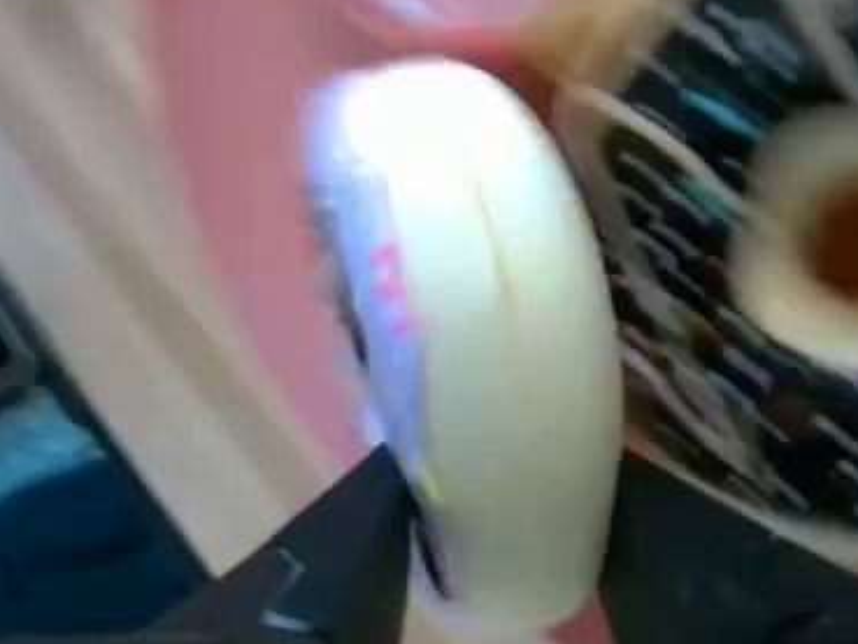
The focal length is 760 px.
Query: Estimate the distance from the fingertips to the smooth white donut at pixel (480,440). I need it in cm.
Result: Something like 3 centimetres.
